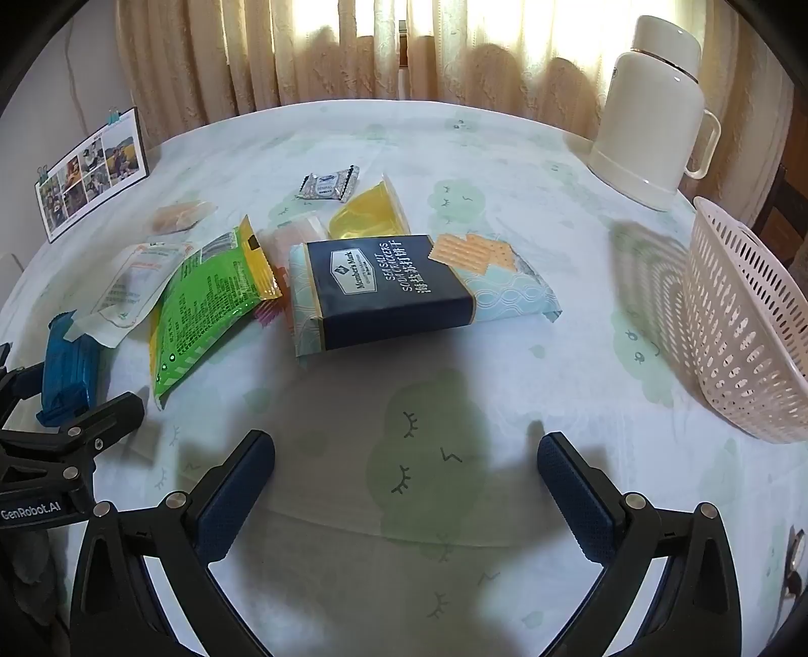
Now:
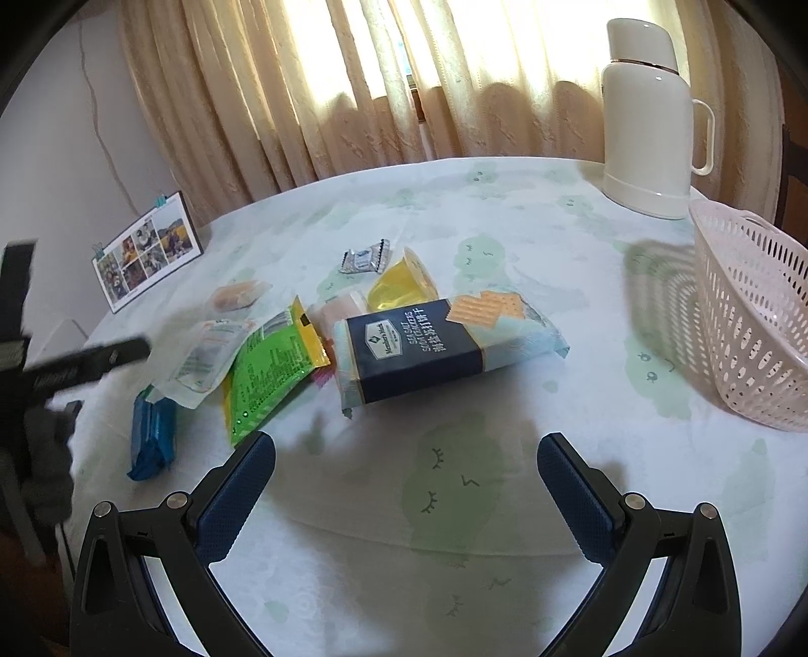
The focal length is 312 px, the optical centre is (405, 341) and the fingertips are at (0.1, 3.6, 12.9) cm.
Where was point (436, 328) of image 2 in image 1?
[417, 265]
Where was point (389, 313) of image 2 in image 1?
[360, 241]
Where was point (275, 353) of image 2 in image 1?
[214, 280]
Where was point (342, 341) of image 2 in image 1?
[300, 269]
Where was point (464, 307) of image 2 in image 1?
[448, 247]
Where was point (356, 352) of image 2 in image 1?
[318, 283]
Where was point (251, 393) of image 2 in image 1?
[180, 330]
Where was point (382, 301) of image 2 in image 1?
[347, 230]
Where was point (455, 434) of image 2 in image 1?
[431, 396]
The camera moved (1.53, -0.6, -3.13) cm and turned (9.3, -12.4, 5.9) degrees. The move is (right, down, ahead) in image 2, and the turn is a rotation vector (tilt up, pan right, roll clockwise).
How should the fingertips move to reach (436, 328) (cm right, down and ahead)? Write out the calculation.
In image 1: (417, 265)
Lens distortion: small
With the camera's turn undone = (417, 265) rotated by (-9.3, 12.4, -5.9) degrees = (480, 311)
Shift in x = 480 − 436 = 44 px
Pixels from centre = 480 − 405 = 75 px
Depth = (focal length × move right − pixels from centre × move ahead) / shift = (312 × 1.53 − 75 × (-3.13)) / 44 = (477.36 − (-234.75)) / 44 = 712.11 / 44 = 16.2 cm
Right of the camera = (x − centre x) × depth / focal length = (436 − 405) × 16.2 / 312 = 1.6 cm
Down from the camera = (y − centre y) × depth / focal length = (328 − 341) × 16.2 / 312 = -0.7 cm
From the fingertips = (right, down, depth) − fingertips = (1.6, -0.7, 16.2) − (0.1, 3.6, 12.9) = (1.5, -4.3, 3.3) cm
Between the fingers? no
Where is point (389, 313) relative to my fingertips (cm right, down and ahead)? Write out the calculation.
In image 1: (360, 241)
Lens distortion: small
With the camera's turn undone = (360, 241) rotated by (-9.3, 12.4, -5.9) degrees = (421, 297)
Shift in x = 421 − 389 = 32 px
Pixels from centre = 421 − 405 = 16 px
Depth = (focal length × move right − pixels from centre × move ahead) / shift = (312 × 1.53 − 16 × (-3.13)) / 32 = (477.36 − (-50.08)) / 32 = 527.44 / 32 = 16.5 cm
Right of the camera = (x − centre x) × depth / focal length = (389 − 405) × 16.5 / 312 = -0.8 cm
Down from the camera = (y − centre y) × depth / focal length = (313 − 341) × 16.5 / 312 = -1.5 cm
From the fingertips = (right, down, depth) − fingertips = (-0.8, -1.5, 16.5) − (0.1, 3.6, 12.9) = (-0.9, -5.1, 3.6) cm
Between the fingers? no
